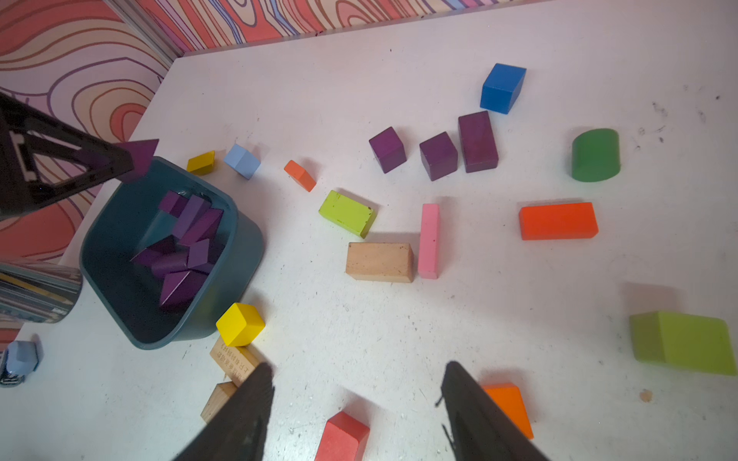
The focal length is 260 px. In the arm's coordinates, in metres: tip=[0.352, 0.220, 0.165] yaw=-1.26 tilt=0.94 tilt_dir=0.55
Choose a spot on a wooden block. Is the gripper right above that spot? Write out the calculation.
Wooden block: pixel (379, 261)
Going straight down, the gripper lands at: (411, 367)
Gap right in the image ≈ -0.019 m
Gap up in the image ≈ 0.084 m
Image right, in the arm's axes = (cos(yaw), sin(yaw)) = (cos(-1.26), sin(-1.26)) = (0.306, -0.952)
Image up, in the arm's axes = (-sin(yaw), cos(yaw)) = (0.952, 0.306)
Move = gap right · image right + gap up · image up = -0.019 · (0.306, -0.952) + 0.084 · (0.952, 0.306) = (0.074, 0.044) m
Goal = tip + move = (0.352, 0.220) + (0.074, 0.044) = (0.426, 0.264) m
Distance to move = √(0.074² + 0.044²) = 0.086 m
Lined up (within 0.02 m)? 0.086 ≥ 0.02, so no
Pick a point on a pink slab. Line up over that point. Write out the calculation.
Pink slab: pixel (429, 239)
Going straight down, the gripper lands at: (411, 367)
Gap right in the image ≈ 0.027 m
Gap up in the image ≈ 0.098 m
Image right, in the arm's axes = (cos(yaw), sin(yaw)) = (cos(-1.26), sin(-1.26)) = (0.306, -0.952)
Image up, in the arm's axes = (-sin(yaw), cos(yaw)) = (0.952, 0.306)
Move = gap right · image right + gap up · image up = 0.027 · (0.306, -0.952) + 0.098 · (0.952, 0.306) = (0.102, 0.004) m
Goal = tip + move = (0.352, 0.220) + (0.102, 0.004) = (0.454, 0.224) m
Distance to move = √(0.102² + 0.004²) = 0.102 m
Already lined up (within 0.02 m)? 0.102 ≥ 0.02, so no
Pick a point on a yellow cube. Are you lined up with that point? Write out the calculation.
Yellow cube: pixel (239, 324)
Going straight down, the gripper lands at: (411, 367)
Gap right in the image ≈ -0.170 m
Gap up in the image ≈ 0.035 m
Image right, in the arm's axes = (cos(yaw), sin(yaw)) = (cos(-1.26), sin(-1.26)) = (0.306, -0.952)
Image up, in the arm's axes = (-sin(yaw), cos(yaw)) = (0.952, 0.306)
Move = gap right · image right + gap up · image up = -0.170 · (0.306, -0.952) + 0.035 · (0.952, 0.306) = (-0.019, 0.173) m
Goal = tip + move = (0.352, 0.220) + (-0.019, 0.173) = (0.333, 0.393) m
Distance to move = √((-0.019)² + 0.173²) = 0.174 m
Lined up (within 0.02 m)? 0.174 ≥ 0.02, so no
